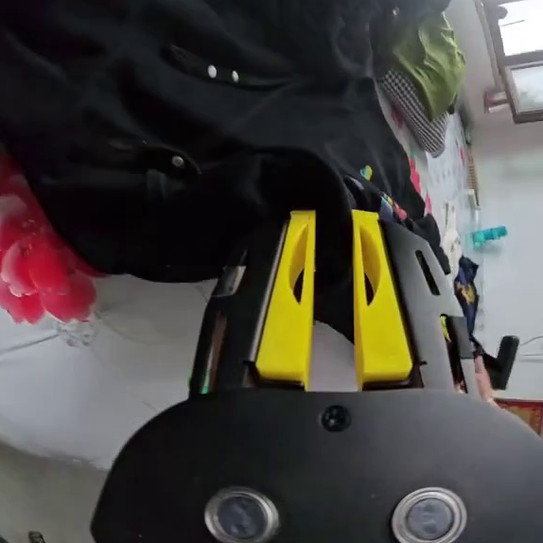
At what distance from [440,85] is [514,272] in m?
1.453

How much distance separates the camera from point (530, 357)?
1.048m

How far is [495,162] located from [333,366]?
2069 millimetres

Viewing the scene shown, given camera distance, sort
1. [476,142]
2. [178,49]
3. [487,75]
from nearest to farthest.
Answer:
[178,49], [487,75], [476,142]

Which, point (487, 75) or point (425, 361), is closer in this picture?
point (425, 361)

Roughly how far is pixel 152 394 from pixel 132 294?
84 millimetres

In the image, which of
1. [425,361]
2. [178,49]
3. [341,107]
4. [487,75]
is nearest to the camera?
[425,361]

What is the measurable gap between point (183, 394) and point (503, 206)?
204.6 cm

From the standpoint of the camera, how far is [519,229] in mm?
1210

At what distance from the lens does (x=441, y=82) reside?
429 mm

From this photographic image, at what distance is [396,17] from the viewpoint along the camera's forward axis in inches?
13.68

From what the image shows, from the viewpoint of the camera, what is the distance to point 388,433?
48mm

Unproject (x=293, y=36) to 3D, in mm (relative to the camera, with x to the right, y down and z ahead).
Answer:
(10, -277, 238)

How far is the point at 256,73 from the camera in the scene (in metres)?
0.234

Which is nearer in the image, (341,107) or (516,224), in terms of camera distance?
(341,107)

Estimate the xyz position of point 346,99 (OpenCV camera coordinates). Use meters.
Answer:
(0.108, -0.266, 0.344)

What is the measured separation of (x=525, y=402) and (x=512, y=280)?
31.28 inches

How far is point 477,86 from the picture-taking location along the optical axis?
46.90 inches

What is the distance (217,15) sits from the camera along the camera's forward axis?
0.609 ft

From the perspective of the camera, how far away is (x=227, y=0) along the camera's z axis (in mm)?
193

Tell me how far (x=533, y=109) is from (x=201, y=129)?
2020 millimetres

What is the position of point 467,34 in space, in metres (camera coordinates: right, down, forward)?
(1.160, -1.459, 0.886)
